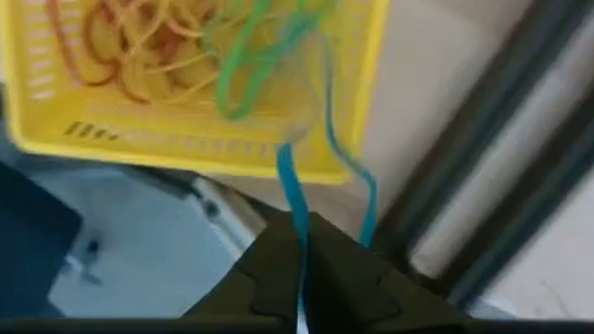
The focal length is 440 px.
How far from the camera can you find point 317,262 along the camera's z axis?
0.278 ft

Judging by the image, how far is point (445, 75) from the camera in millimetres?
243

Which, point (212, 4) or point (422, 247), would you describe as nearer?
point (212, 4)

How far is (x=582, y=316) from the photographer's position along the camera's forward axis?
309 mm

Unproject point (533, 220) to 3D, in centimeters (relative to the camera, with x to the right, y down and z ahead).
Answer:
(13.2, 3.0, 26.3)

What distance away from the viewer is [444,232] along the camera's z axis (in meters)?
0.277

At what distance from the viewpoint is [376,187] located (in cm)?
26.4

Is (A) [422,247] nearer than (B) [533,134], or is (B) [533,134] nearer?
(B) [533,134]

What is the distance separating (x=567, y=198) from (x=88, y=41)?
0.270 m

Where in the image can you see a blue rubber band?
[287, 181]

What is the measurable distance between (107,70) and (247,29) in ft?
0.256

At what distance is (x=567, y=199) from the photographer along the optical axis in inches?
10.16

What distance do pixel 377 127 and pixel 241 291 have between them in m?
0.199

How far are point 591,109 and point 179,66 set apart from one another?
21.4cm

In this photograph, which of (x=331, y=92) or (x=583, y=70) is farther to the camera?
(x=583, y=70)

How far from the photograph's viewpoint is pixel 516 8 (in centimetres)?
23.0

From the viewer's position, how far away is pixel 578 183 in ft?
0.831

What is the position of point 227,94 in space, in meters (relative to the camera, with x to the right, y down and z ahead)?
(-0.038, -0.039, 0.237)
